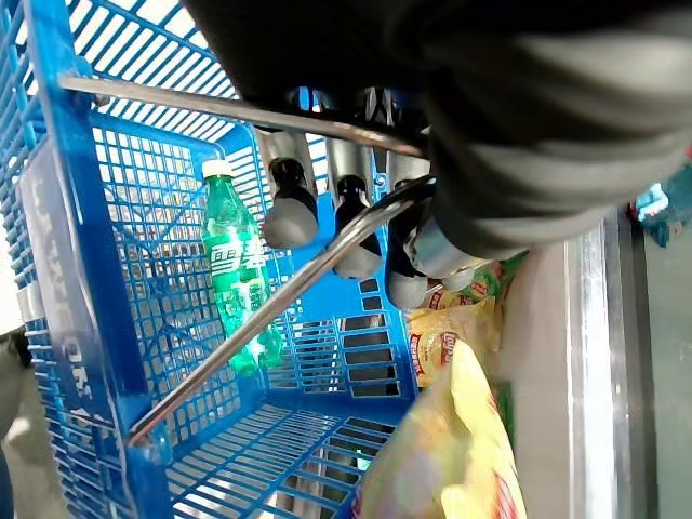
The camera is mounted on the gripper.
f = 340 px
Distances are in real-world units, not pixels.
The vector from point x=104, y=406 to point x=148, y=416 has a length of 1 inch.
The camera sees point x=34, y=124 at a depth of 6 inches.
The picture puts point x=582, y=154 at a depth of 2 inches.
Measured from the camera, point x=104, y=406 is 6 inches away.
Along the camera's viewing axis, point x=386, y=138 is 3 inches out.
The distance from the camera to point x=148, y=416 is 6 inches.
